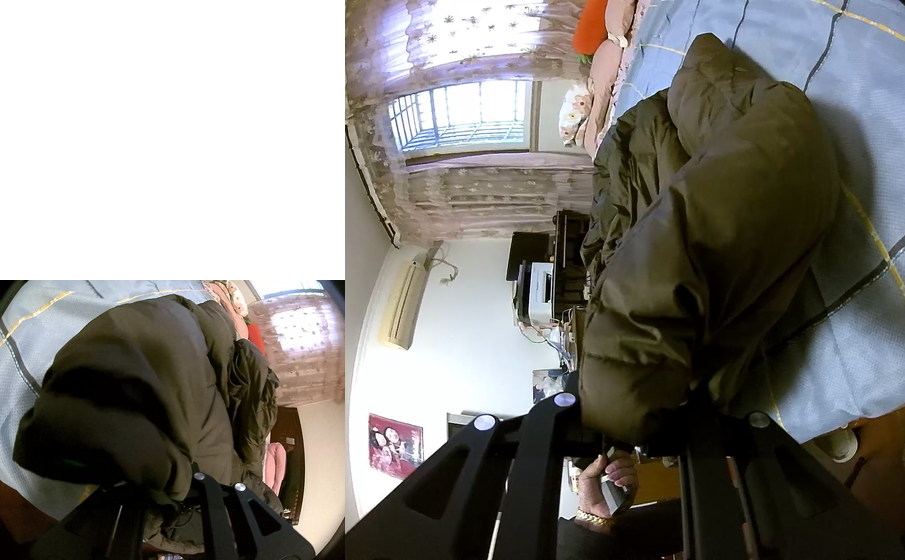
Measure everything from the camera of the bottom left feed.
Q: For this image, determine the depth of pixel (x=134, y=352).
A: The depth is 61 millimeters.
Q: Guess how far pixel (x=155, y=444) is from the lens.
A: 64 millimeters.
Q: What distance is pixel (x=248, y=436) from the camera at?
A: 218 millimeters.
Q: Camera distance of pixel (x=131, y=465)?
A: I'd say 57 millimeters.
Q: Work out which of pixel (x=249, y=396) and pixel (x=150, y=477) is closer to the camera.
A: pixel (x=150, y=477)
